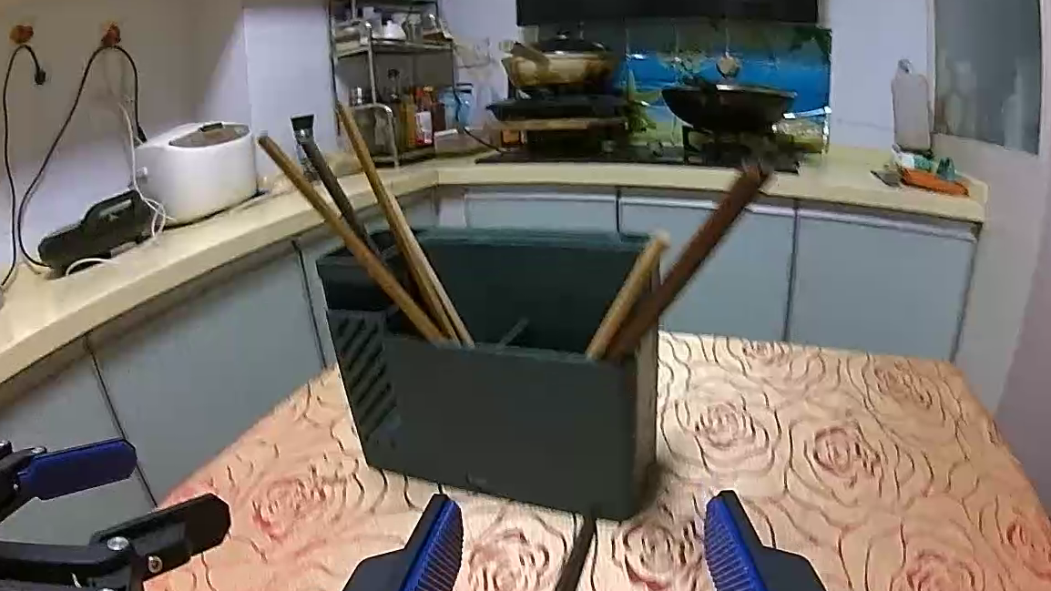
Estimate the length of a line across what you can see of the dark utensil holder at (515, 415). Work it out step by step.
Real size ≈ 17.1 cm
Edge pixels: (484, 492), (488, 230)
Size in the image = √((488 - 484)² + (492 - 230)²) = 262 px
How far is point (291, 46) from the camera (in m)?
1.14
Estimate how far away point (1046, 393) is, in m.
0.71
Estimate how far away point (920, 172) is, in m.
0.98
